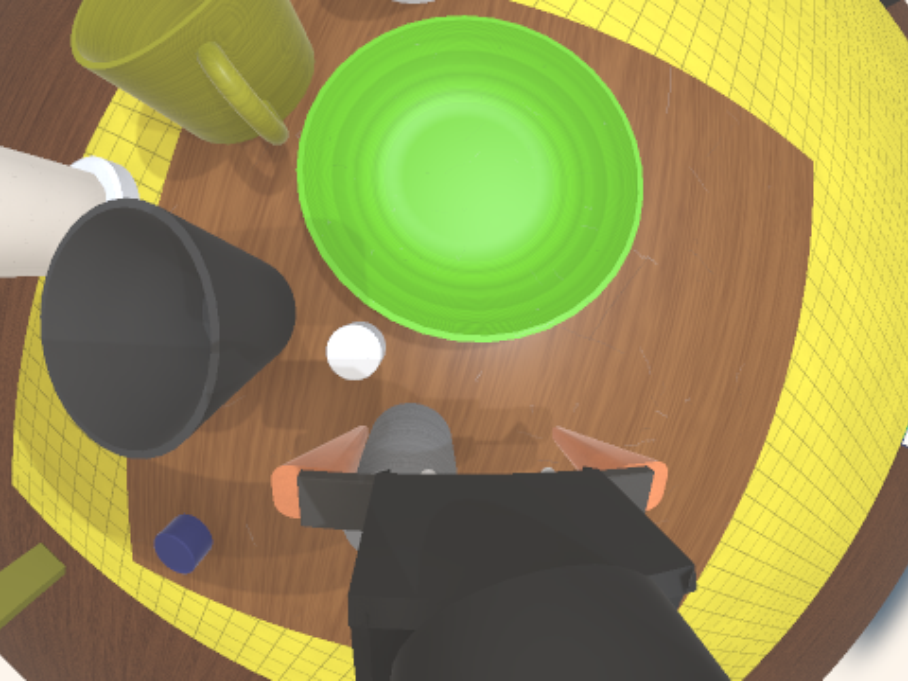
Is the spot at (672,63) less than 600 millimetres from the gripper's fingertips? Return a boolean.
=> True
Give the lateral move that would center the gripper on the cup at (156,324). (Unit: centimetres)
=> Left 14.6 centimetres.
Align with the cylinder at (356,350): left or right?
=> Left.
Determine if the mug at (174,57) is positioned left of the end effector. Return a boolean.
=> True
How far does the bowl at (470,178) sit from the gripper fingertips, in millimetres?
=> 126 millimetres.
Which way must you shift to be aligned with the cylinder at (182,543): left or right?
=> Left.
